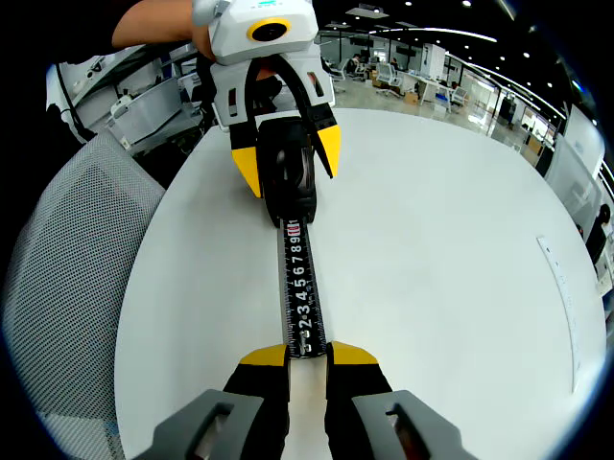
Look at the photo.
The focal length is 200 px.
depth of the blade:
134 mm
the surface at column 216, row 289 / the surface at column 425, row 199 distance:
228 mm
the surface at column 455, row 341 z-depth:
113 mm
